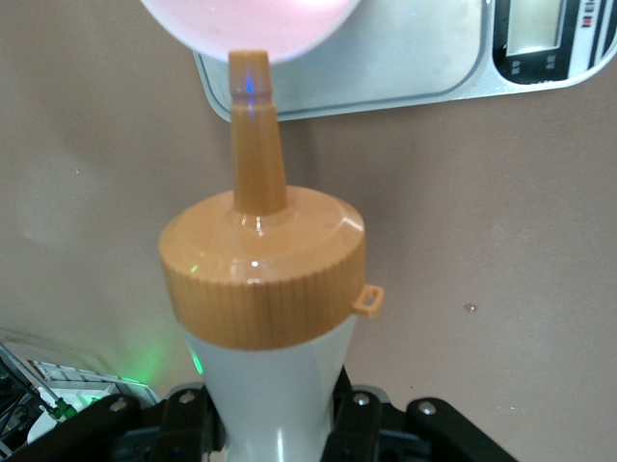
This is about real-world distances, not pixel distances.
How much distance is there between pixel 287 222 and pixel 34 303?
1.694 feet

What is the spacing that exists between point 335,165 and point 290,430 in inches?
6.95

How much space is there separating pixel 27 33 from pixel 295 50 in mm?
266

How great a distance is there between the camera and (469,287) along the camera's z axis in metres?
0.272

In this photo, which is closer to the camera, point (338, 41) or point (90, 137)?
point (338, 41)

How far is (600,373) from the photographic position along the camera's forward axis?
28.1 centimetres

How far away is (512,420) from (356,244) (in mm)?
348

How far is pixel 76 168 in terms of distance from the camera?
317 millimetres

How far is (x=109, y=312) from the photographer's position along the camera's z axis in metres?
0.425

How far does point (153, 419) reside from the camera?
0.367ft

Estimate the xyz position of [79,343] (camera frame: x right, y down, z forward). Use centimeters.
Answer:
(-30.4, 14.6, 48.6)

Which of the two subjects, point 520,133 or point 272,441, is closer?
point 272,441

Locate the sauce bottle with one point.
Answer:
[265,288]

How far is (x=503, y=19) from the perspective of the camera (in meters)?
0.166

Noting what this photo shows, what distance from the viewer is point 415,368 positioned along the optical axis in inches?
13.13

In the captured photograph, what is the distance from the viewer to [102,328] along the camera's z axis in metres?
0.449

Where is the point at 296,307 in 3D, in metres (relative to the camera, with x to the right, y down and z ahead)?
(-0.003, 0.016, 0.077)

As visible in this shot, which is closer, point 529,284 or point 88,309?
point 529,284
